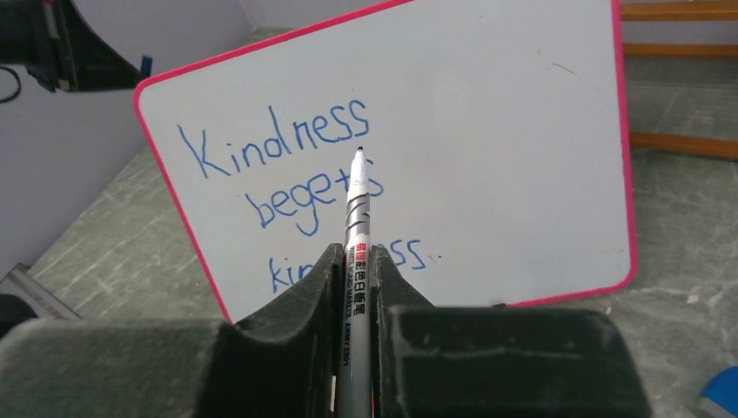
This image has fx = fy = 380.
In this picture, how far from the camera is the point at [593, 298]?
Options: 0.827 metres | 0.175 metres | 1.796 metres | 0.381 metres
0.381 metres
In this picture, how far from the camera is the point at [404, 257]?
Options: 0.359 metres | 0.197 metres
0.359 metres
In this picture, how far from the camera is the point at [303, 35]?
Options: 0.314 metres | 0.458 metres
0.314 metres
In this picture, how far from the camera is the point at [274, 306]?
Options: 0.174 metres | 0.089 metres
0.089 metres
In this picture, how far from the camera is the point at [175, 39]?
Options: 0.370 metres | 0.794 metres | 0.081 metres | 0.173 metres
0.794 metres
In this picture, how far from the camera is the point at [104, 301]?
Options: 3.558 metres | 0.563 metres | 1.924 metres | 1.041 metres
0.563 metres
